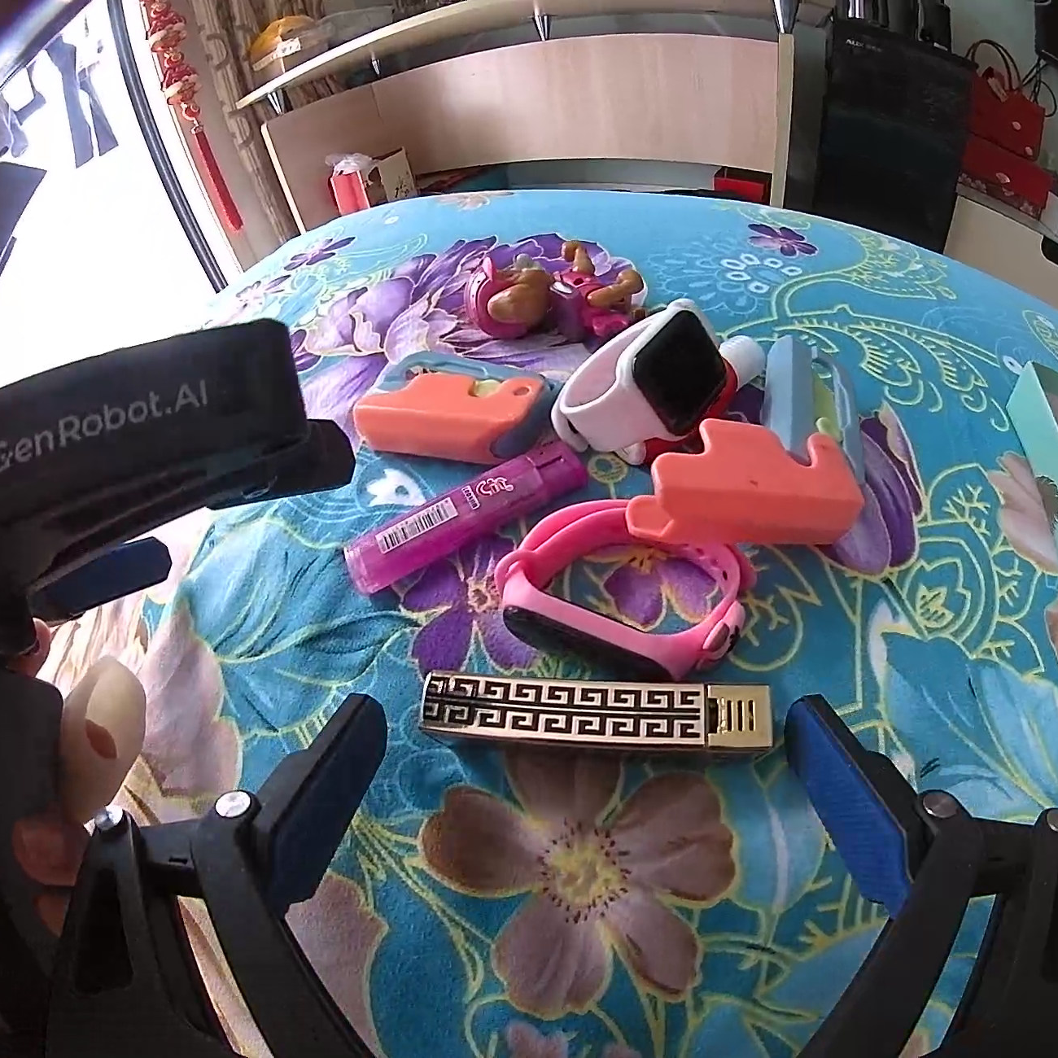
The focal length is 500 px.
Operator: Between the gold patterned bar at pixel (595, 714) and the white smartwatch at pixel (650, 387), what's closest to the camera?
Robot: the gold patterned bar
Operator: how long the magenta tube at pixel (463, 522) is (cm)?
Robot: 8.0 cm
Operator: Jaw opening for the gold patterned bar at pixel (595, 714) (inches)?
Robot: 0.6 in
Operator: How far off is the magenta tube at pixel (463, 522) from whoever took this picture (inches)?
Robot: 5.8 in
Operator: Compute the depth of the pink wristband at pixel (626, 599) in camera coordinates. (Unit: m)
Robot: 0.140 m
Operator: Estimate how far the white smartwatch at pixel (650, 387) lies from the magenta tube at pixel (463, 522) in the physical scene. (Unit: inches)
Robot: 2.7 in
